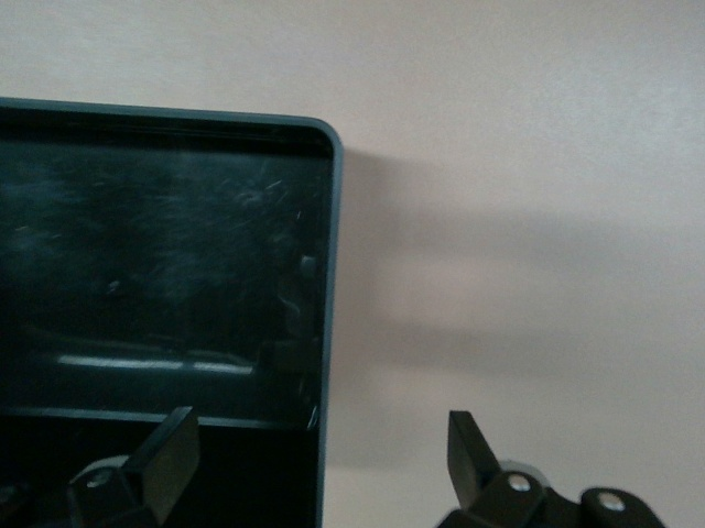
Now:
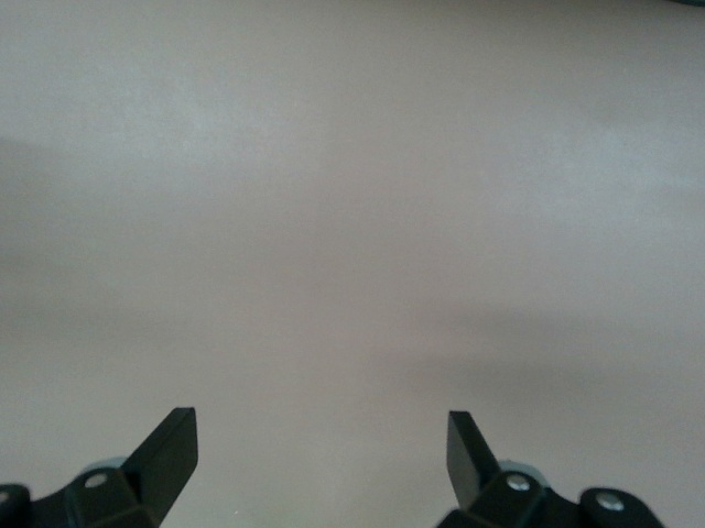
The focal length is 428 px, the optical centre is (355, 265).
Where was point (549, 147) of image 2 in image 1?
[644, 119]
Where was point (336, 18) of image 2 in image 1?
out of view
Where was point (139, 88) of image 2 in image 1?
out of view
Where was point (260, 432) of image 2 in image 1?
out of view
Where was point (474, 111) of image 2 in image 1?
[501, 42]
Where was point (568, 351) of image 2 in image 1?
[635, 467]
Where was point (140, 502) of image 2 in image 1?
on the gripper
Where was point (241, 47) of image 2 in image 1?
out of view
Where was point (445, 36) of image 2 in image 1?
out of view
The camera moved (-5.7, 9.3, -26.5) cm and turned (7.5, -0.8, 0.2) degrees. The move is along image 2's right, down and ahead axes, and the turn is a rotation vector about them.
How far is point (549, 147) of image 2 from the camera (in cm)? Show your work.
In image 1: (644, 119)
Lens distortion: small
Without the rotation = (644, 119) rotated by (-7.5, 0.8, -0.2) degrees = (642, 177)
Shift in x = 642 - 549 = 93 px
Pixels from centre = 642 - 355 = 287 px
Depth = (focal length · move right - pixels from centre · move ahead) / shift = (428 · (-5.7) - 287 · (-26.5)) / 93 = (-2439.6 - (-7605.5)) / 93 = 5165.9 / 93 = 55.5 cm
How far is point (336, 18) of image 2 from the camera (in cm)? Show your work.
In image 1: out of view, so can't triangulate
Estimated depth ≈ 52.8 cm
